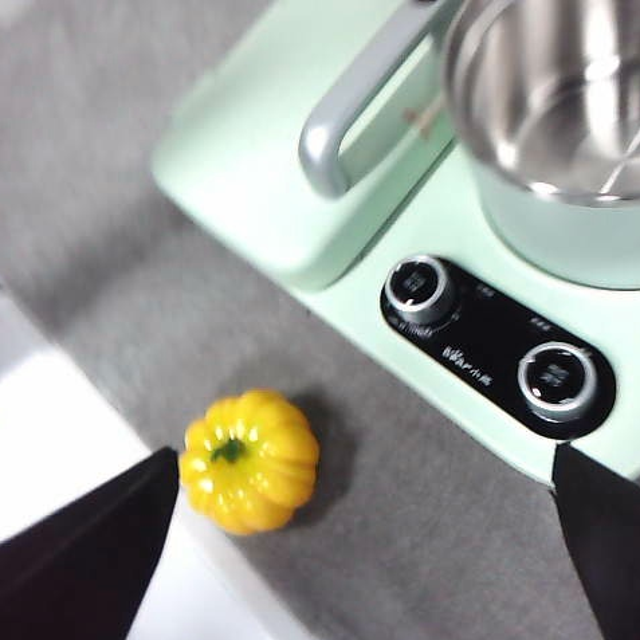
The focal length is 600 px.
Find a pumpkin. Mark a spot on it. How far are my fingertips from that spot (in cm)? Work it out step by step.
Where the fingertips would meet: at (369, 465), depth ~ 12.3 cm
Pumpkin: at (248, 460), depth ~ 33.5 cm
Ahead = object depth - fingertip depth = 33.5 - 12.3 = 21.2 cm
Right of the fingertips ~ -6.5 cm
Down from the fingertips ~ 4.8 cm
Total distance = sqrt(ahead**2 + right**2 + down**2) = sqrt(21.2**2 + (-6.5)**2 + 4.8**2) = 22.7 cm
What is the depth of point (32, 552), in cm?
8.2
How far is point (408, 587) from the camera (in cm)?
33.1
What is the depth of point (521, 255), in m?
0.32
